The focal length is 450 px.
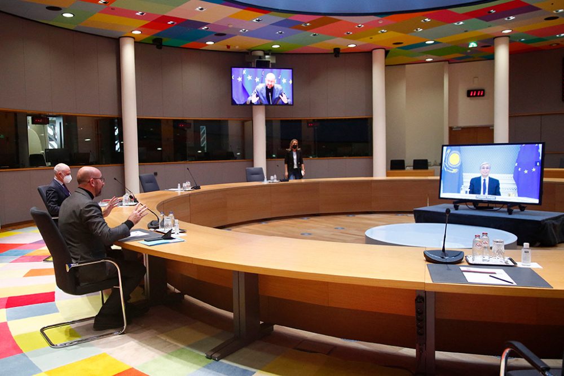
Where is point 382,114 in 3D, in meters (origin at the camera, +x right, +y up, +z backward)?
(2.66, 1.96, -11.91)

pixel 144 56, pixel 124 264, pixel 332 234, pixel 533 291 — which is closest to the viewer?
pixel 533 291

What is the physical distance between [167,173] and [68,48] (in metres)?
3.50

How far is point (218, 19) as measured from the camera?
864 centimetres

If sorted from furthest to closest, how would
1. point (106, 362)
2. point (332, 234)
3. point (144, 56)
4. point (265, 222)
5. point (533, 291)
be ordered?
1. point (144, 56)
2. point (265, 222)
3. point (332, 234)
4. point (106, 362)
5. point (533, 291)

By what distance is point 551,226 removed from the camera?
521 centimetres

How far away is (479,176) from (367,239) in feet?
6.57

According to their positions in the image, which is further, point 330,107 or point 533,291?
point 330,107

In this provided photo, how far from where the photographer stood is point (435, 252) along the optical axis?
2.72 m

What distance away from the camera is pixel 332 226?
7.71 m

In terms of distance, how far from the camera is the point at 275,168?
1248 cm

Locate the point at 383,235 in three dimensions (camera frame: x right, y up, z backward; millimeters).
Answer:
(1014, -475, -4488)

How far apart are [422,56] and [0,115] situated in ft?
33.6

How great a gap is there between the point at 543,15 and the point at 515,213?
556 centimetres

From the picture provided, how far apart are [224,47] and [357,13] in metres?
4.98

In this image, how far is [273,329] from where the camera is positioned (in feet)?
10.8

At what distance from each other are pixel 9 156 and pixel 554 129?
13.0 m

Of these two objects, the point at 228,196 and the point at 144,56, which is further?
the point at 144,56

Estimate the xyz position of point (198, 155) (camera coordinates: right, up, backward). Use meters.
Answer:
(-2.18, 0.84, -11.68)

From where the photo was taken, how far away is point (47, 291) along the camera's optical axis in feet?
14.3

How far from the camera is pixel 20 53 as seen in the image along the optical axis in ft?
27.5

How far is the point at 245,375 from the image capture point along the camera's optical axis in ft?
8.56

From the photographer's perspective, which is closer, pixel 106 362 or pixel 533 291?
pixel 533 291
